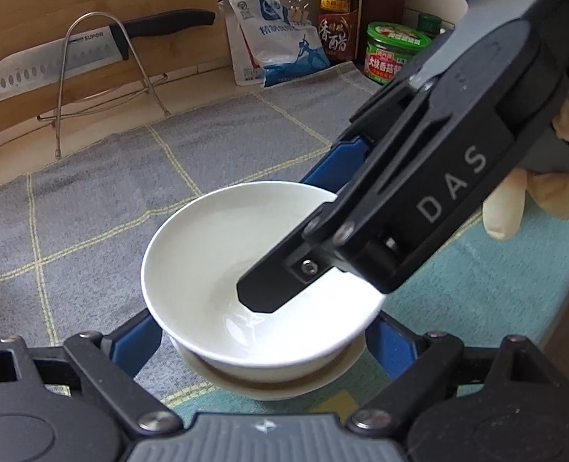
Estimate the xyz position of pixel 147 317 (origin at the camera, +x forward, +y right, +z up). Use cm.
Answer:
(12.4, -5.0, -3.2)

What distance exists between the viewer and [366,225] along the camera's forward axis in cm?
8.2

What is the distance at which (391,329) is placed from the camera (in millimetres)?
117

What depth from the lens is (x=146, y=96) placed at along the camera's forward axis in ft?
1.530

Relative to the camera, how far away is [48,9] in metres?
0.294

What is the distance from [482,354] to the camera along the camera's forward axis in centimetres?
8.9

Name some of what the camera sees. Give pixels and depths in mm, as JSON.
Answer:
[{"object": "white bowl", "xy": [220, 250], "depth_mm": 186}, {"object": "knife", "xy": [73, 60], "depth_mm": 328}]

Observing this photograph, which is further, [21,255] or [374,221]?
[21,255]

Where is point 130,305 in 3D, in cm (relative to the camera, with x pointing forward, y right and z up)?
(23.1, -10.5, -5.2)

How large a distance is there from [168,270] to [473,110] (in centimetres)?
13.9

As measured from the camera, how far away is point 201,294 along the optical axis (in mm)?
170

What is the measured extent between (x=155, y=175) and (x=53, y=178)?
0.117m

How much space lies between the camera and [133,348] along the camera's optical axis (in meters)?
0.110

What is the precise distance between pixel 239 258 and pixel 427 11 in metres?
0.579

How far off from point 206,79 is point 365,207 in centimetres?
49.8

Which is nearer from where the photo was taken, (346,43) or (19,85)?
(19,85)

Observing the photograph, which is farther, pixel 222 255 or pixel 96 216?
pixel 96 216

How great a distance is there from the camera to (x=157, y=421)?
2.35 inches
